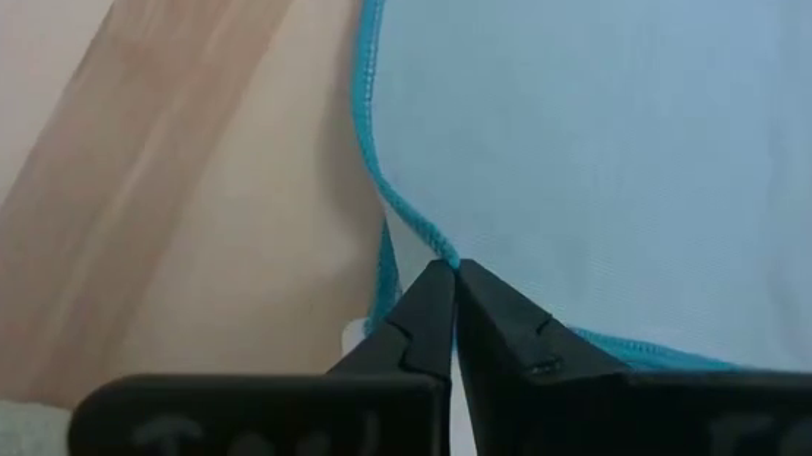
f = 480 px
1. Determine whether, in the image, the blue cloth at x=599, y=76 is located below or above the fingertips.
In the image, the blue cloth at x=599, y=76 is above the fingertips.
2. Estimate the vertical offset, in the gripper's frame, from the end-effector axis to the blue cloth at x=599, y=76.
Move 37 mm up.
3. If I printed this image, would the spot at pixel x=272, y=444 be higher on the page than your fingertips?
No.
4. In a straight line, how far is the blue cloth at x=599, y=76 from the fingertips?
It's 101 mm.
